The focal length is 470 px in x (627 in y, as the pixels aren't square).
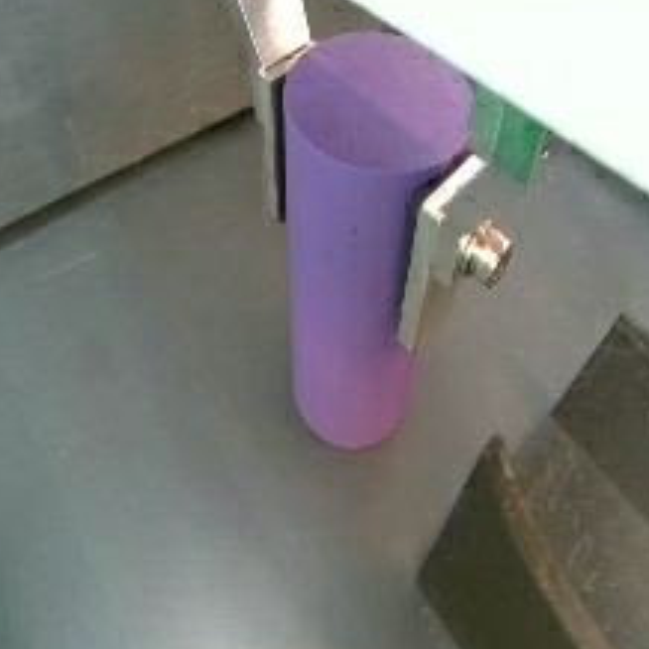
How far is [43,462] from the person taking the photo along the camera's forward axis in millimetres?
177

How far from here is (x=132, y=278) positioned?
0.22 m

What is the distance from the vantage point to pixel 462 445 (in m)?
0.19

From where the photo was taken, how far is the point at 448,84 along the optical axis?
0.14 meters

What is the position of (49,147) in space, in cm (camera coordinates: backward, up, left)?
(-23.2, 6.6, 13.7)

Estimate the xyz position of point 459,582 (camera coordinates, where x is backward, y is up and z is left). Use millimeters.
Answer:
(-134, -57, -40)

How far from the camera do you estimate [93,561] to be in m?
0.16

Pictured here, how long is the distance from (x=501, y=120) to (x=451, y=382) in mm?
114

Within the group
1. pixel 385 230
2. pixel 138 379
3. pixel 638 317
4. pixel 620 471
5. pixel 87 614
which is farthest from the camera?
pixel 638 317

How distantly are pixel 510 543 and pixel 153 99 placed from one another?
239 mm

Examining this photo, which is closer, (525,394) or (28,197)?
(525,394)

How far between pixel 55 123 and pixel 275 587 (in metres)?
0.20

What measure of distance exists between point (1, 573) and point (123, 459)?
47mm

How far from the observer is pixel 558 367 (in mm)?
208

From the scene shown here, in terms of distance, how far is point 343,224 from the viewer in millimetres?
128

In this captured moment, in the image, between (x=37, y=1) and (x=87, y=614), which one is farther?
(x=37, y=1)

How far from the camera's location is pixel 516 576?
0.11 meters

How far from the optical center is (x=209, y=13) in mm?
264

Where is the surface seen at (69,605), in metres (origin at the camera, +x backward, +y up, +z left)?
(-0.153, -0.071, 0.086)

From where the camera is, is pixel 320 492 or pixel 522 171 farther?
pixel 320 492

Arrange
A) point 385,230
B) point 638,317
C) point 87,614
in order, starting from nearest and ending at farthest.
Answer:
point 385,230 < point 87,614 < point 638,317

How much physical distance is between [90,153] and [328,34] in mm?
154

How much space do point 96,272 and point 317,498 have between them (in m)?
0.14
